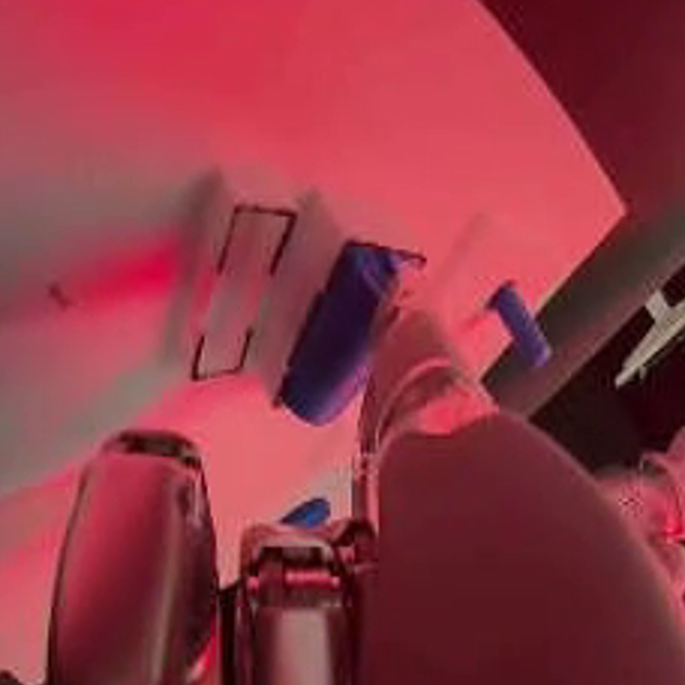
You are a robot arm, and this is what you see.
<question>What is the distance between the camera and the spot at pixel [280, 148]? Answer in inches.</question>
<answer>4.5 inches.</answer>
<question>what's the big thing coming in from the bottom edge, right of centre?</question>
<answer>part of a robot hand or gripper</answer>
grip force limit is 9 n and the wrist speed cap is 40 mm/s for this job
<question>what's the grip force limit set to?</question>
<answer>9 n</answer>
<question>Tell me whether the block at pixel [344, 325] is closer to the camera than the spot at pixel [253, 91]. (yes/no)</question>
<answer>No.</answer>
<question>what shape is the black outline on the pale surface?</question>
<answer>it's a rectangle with gaps in its long sides.</answer>
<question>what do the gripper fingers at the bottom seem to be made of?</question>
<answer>shiny metal or glossy plastic</answer>
